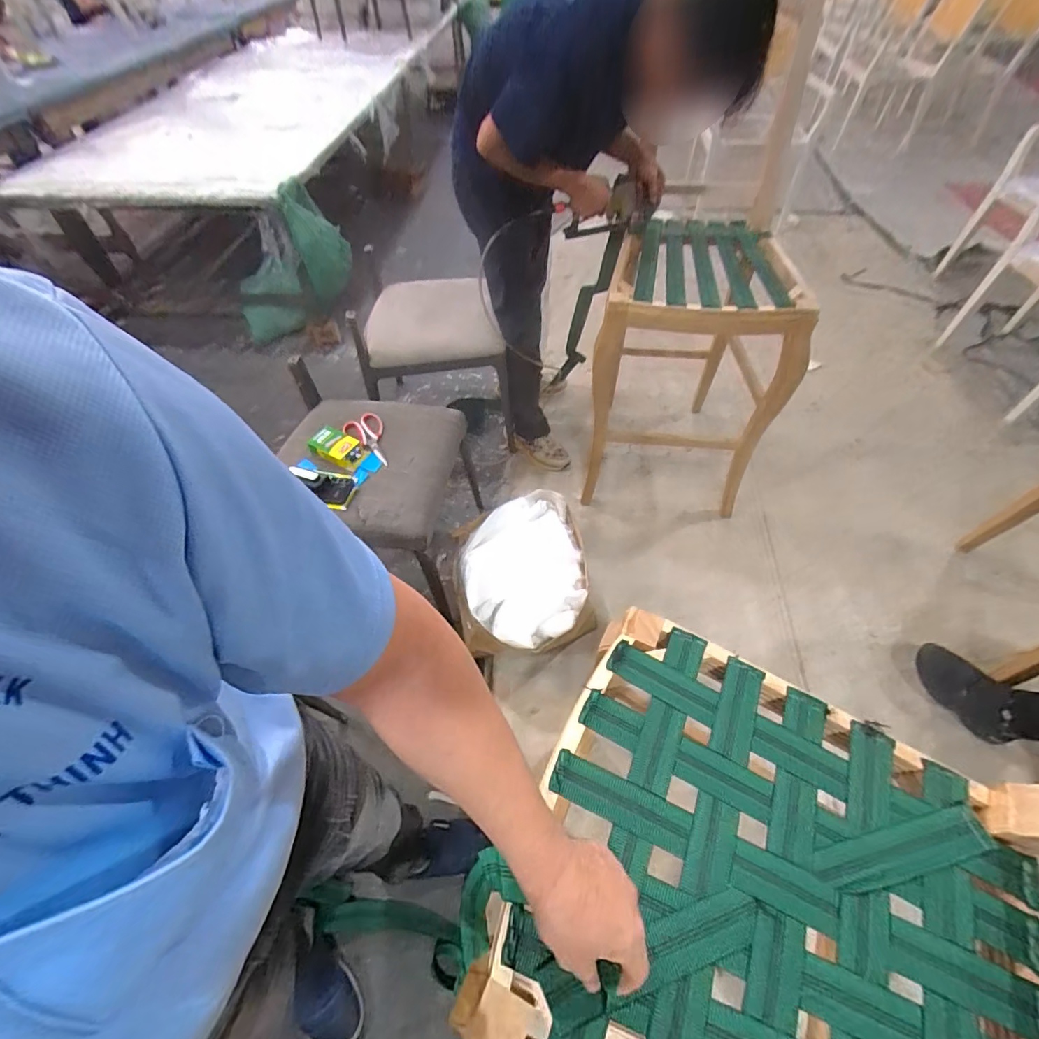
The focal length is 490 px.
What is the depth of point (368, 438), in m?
1.266
